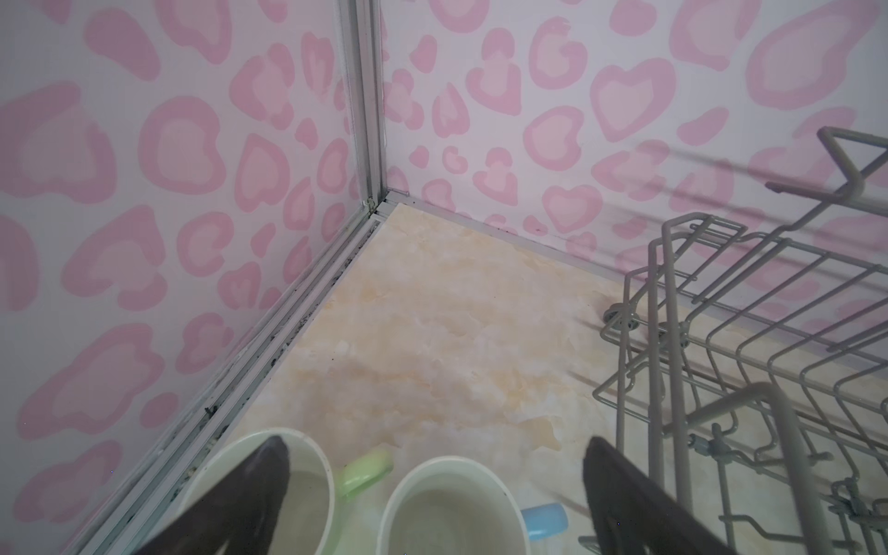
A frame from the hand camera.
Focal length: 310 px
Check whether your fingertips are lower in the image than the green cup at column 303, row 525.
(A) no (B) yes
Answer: A
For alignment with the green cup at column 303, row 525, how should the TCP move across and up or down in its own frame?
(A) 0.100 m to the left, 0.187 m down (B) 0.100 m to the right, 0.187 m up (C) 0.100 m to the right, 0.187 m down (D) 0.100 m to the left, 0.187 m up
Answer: A
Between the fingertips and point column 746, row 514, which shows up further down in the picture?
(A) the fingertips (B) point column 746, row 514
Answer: B
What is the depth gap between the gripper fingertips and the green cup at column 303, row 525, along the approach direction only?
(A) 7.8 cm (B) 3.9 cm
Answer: A
